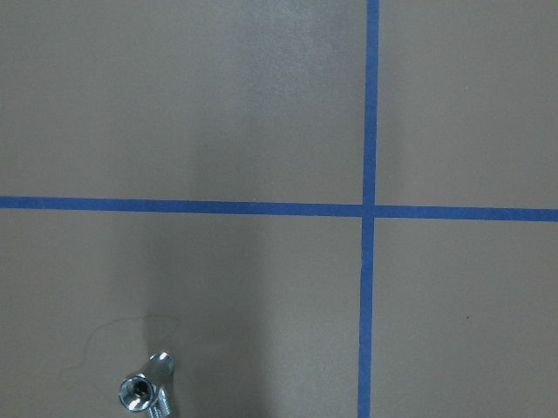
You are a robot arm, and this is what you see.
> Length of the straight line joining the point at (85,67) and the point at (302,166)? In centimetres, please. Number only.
20.0
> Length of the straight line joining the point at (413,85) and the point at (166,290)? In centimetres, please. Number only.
26.6
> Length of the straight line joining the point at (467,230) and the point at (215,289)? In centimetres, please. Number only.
21.2
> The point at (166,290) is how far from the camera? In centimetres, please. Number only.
33.3
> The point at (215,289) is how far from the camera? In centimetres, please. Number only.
33.2
